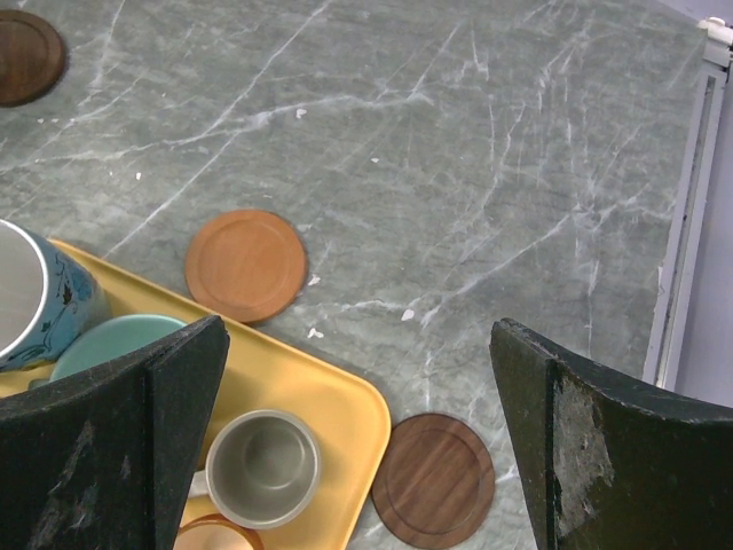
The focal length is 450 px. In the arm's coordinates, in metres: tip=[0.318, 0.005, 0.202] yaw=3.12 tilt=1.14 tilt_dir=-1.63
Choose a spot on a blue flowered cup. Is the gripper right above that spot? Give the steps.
Blue flowered cup: at (52, 298)
Going straight down, the gripper lands at: (348, 359)
Offset right in the picture ≈ -0.157 m
Offset up in the picture ≈ 0.023 m
Picture right, in the arm's axes = (cos(yaw), sin(yaw)) = (cos(3.12), sin(3.12)) = (-1.000, 0.022)
Picture up, in the arm's axes = (-sin(yaw), cos(yaw)) = (-0.022, -1.000)
Move = offset right * picture right + offset up * picture up = -0.157 * (-1.000, 0.022) + 0.023 * (-0.022, -1.000) = (0.156, -0.026) m
Target = tip + move = (0.318, 0.005) + (0.156, -0.026) = (0.474, -0.021) m
Length of the move = sqrt(0.156^2 + (-0.026)^2) = 0.158 m
Lined up (within 0.02 m)? 0.158 >= 0.02, so no
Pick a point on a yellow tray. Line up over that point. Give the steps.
Yellow tray: at (268, 375)
Going straight down, the gripper lands at: (348, 359)
Offset right in the picture ≈ -0.058 m
Offset up in the picture ≈ -0.012 m
Picture right, in the arm's axes = (cos(yaw), sin(yaw)) = (cos(3.12), sin(3.12)) = (-1.000, 0.022)
Picture up, in the arm's axes = (-sin(yaw), cos(yaw)) = (-0.022, -1.000)
Move = offset right * picture right + offset up * picture up = -0.058 * (-1.000, 0.022) + (-0.012) * (-0.022, -1.000) = (0.058, 0.011) m
Target = tip + move = (0.318, 0.005) + (0.058, 0.011) = (0.376, 0.016) m
Length of the move = sqrt(0.058^2 + 0.011^2) = 0.059 m
Lined up before the move (within 0.02 m)? 0.059 >= 0.02, so no
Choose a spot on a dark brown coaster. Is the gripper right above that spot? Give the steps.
Dark brown coaster: at (31, 46)
Going straight down, the gripper lands at: (348, 359)
Offset right in the picture ≈ -0.267 m
Offset up in the picture ≈ 0.251 m
Picture right, in the arm's axes = (cos(yaw), sin(yaw)) = (cos(3.12), sin(3.12)) = (-1.000, 0.022)
Picture up, in the arm's axes = (-sin(yaw), cos(yaw)) = (-0.022, -1.000)
Move = offset right * picture right + offset up * picture up = -0.267 * (-1.000, 0.022) + 0.251 * (-0.022, -1.000) = (0.261, -0.257) m
Target = tip + move = (0.318, 0.005) + (0.261, -0.257) = (0.579, -0.252) m
Length of the move = sqrt(0.261^2 + (-0.257)^2) = 0.366 m
Lined up (within 0.02 m)? 0.366 >= 0.02, so no
